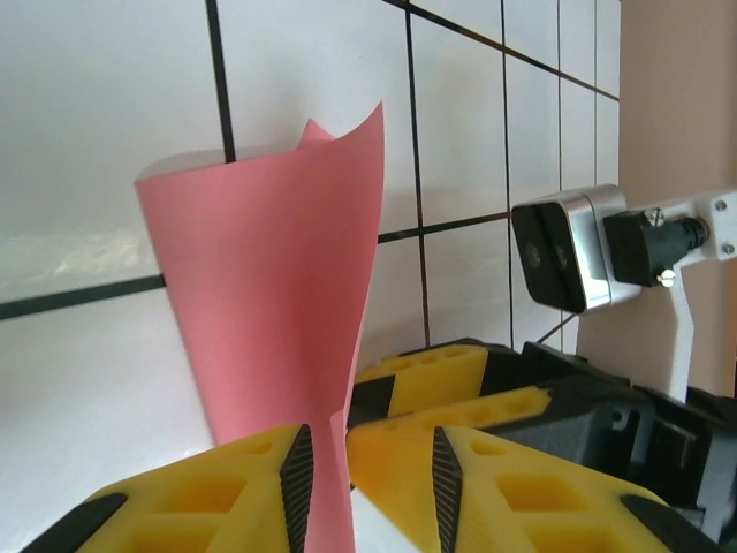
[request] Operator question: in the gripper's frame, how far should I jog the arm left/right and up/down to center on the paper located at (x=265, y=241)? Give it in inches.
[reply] Shift 1.3 inches left and 0.8 inches up.
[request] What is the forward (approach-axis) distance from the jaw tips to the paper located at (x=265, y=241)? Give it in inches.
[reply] I'd say 2.4 inches.
